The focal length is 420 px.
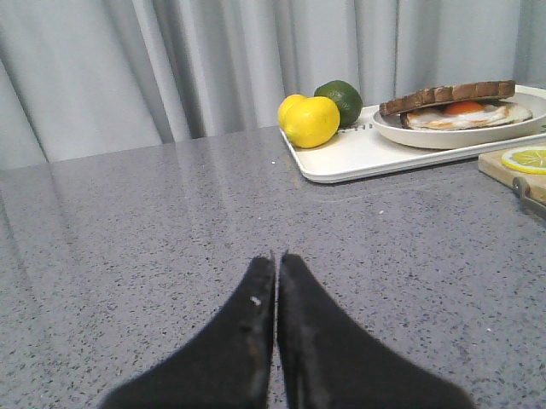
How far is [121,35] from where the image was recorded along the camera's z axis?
65.9 centimetres

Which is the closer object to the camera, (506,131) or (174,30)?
(506,131)

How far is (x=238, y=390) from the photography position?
6.0cm

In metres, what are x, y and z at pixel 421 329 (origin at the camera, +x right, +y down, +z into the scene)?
(0.078, 0.076, 0.222)

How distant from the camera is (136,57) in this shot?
2.221ft

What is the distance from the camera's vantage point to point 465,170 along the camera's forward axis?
0.413m

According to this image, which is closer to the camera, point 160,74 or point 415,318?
point 415,318

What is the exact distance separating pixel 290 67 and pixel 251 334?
688mm

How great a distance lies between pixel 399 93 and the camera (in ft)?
2.402

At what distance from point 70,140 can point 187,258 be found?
469 millimetres

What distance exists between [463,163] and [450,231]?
15.1 cm

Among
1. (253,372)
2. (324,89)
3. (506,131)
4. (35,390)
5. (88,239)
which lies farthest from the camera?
(324,89)

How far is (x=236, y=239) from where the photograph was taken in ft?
1.144

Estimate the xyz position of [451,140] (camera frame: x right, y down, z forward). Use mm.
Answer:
(186, -47, 439)

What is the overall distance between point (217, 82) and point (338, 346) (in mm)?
673

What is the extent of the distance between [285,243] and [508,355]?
0.558 ft

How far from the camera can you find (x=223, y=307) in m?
0.091

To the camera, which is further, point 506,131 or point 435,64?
point 435,64

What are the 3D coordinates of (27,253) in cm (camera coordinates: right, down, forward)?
(-23.0, 6.4, 39.4)

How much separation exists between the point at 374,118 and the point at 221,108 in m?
0.291

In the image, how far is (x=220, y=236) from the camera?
0.360m

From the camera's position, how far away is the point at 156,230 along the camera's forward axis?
1.290ft

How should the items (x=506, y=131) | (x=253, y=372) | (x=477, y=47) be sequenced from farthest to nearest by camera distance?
1. (x=477, y=47)
2. (x=506, y=131)
3. (x=253, y=372)
